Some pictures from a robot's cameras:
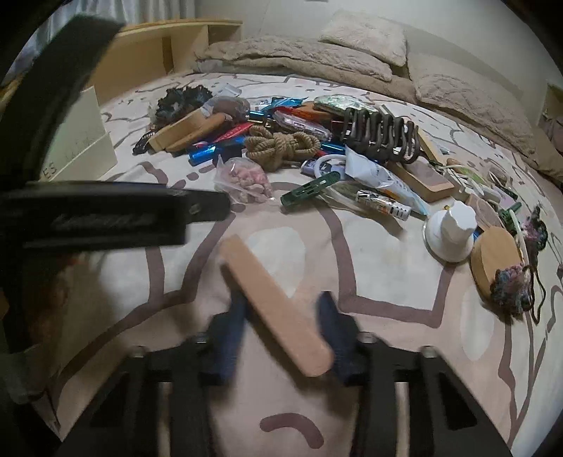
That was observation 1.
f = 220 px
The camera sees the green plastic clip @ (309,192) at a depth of 172 mm.
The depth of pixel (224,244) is 130 mm.
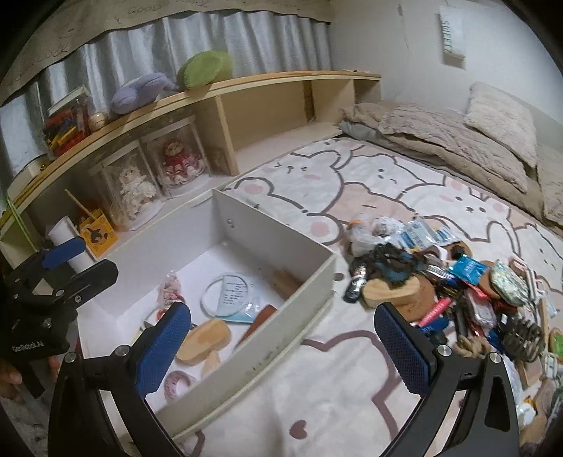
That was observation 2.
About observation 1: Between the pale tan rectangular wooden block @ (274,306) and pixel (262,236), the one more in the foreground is the pale tan rectangular wooden block @ (274,306).
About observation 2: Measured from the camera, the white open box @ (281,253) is 311 mm away.
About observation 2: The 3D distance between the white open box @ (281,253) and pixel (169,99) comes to 431 mm.
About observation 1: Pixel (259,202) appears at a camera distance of 183 mm.
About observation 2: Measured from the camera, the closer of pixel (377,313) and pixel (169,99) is pixel (377,313).
